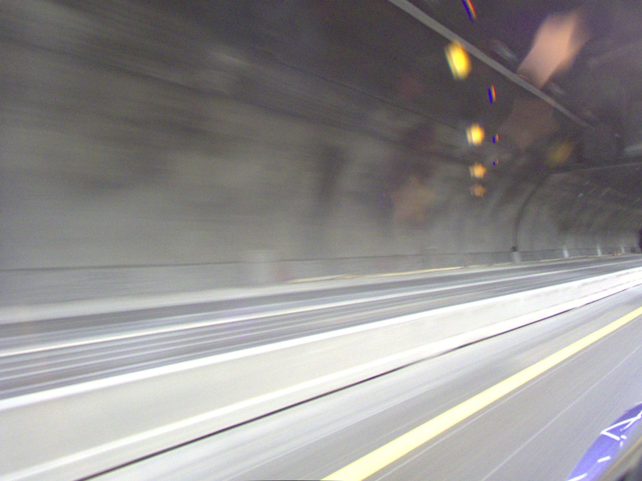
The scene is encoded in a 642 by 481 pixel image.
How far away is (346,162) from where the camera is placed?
46.1 ft

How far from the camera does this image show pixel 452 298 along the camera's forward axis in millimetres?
10224

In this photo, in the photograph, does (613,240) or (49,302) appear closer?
(49,302)

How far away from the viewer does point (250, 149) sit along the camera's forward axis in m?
11.4

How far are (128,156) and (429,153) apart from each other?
464 inches

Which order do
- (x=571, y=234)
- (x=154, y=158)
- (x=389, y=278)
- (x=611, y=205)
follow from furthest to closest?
(x=611, y=205)
(x=571, y=234)
(x=389, y=278)
(x=154, y=158)

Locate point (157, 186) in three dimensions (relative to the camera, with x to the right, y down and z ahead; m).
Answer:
(-4.21, -1.35, 10.00)

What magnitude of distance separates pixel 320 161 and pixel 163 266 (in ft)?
19.7

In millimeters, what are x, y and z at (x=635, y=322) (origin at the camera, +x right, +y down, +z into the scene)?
(5618, 1415, 7555)

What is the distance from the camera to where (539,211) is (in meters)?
28.2

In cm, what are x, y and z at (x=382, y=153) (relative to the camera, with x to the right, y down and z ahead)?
(227, -312, 1490)

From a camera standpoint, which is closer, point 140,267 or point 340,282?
point 140,267

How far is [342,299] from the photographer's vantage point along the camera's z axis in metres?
9.75

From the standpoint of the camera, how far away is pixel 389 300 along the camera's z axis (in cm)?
963

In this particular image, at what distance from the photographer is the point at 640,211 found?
46.2 m

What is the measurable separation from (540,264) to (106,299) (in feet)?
76.7

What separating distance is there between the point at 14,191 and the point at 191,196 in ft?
13.1

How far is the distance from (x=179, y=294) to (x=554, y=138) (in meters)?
20.5

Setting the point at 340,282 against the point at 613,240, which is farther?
the point at 613,240

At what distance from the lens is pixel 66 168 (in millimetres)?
8491

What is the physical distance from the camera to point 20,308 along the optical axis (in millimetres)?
7435

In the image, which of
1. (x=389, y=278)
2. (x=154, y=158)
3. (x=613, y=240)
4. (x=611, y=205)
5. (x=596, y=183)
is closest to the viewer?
(x=154, y=158)

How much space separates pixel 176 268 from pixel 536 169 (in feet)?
70.2
